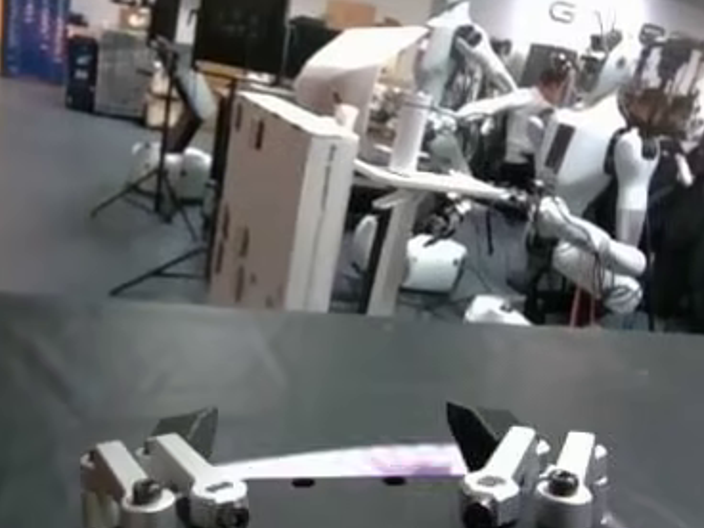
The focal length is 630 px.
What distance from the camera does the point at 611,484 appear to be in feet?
1.597

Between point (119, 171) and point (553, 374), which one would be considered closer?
point (553, 374)

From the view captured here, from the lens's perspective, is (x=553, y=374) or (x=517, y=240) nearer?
(x=553, y=374)

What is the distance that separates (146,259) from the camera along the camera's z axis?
283.7 cm

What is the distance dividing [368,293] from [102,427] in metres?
2.290

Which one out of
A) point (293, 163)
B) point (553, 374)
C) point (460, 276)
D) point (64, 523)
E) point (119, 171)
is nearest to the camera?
point (64, 523)

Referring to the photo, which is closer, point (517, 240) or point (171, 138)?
point (171, 138)

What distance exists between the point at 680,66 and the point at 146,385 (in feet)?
9.200

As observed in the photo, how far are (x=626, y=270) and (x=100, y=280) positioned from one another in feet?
6.384

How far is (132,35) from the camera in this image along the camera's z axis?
18.889 feet

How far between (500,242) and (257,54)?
2543 mm

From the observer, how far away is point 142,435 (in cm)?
40.9

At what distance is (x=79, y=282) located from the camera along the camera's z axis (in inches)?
96.49

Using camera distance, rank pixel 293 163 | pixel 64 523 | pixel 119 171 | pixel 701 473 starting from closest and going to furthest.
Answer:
pixel 64 523
pixel 701 473
pixel 293 163
pixel 119 171

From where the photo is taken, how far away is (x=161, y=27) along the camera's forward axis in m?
2.894

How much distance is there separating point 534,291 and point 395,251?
0.907 m

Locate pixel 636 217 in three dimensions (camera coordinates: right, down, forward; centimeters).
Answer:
(88.3, -14.6, 201.8)

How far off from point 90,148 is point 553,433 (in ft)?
15.394

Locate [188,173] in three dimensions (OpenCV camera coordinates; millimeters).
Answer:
(-978, -539, 3684)

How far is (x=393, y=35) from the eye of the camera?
262.7 centimetres

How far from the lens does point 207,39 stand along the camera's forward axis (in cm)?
214.5

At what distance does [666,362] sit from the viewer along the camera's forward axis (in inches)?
29.55

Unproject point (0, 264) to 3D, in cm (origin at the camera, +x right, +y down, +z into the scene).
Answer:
(-142.3, 0.4, 244.3)
